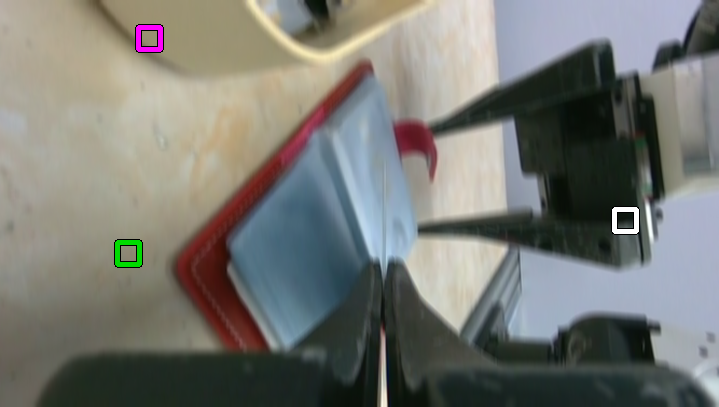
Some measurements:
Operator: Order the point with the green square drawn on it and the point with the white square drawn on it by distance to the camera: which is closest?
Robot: The point with the green square drawn on it
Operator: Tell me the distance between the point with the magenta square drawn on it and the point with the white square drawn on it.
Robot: Roughly 8.3 inches
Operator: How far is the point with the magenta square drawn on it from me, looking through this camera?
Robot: Roughly 4.5 inches
